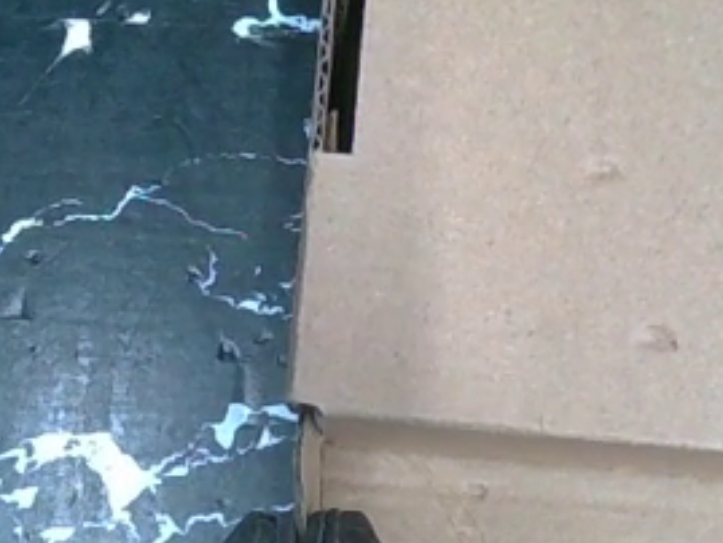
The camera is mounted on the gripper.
### How far away does the spot at pixel (224,267) sit from the point where this was shot in inches? Return JSON.
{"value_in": 7.1}

### How far away does the spot at pixel (665,366) sit from the point where this was shot in inches? Return JSON.
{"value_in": 5.0}

### How far away does the spot at pixel (466,219) sit from the point where this was shot in inches? Return JSON.
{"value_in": 5.0}

### How far away does the spot at pixel (595,197) sit from the point where this was shot in inches? Return JSON.
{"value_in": 5.1}

### How far away does the spot at pixel (447,342) sit from the point where this was shot in inches? Return JSON.
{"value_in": 5.0}

